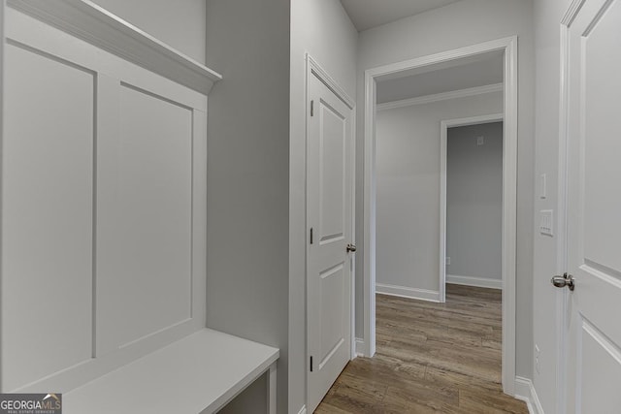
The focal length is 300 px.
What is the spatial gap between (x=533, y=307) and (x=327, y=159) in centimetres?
156

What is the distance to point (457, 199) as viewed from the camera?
15.2ft

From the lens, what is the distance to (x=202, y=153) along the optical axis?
1691 millimetres

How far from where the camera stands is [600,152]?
103cm

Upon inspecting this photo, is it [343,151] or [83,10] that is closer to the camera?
[83,10]

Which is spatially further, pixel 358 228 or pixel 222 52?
pixel 358 228

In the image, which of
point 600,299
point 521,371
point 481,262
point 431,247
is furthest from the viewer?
point 481,262

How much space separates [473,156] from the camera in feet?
14.8

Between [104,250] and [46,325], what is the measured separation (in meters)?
0.31

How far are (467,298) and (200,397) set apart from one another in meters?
3.75

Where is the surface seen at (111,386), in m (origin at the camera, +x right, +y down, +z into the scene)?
(-0.78, 0.70, 1.17)

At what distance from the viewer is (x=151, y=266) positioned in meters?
1.42

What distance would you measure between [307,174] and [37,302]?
121 centimetres

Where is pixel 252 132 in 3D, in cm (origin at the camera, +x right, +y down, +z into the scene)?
(-30, -39, 157)

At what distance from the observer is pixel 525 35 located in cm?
190

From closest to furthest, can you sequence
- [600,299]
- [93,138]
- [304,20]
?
[600,299]
[93,138]
[304,20]

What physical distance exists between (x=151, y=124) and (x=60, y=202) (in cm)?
52

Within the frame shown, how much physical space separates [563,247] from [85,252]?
200cm

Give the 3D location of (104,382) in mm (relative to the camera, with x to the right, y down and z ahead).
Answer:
(-819, 697, 1187)

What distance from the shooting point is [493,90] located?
134 inches

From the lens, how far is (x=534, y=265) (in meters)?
1.82

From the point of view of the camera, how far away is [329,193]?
76.0 inches

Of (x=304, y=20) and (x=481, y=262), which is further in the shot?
(x=481, y=262)
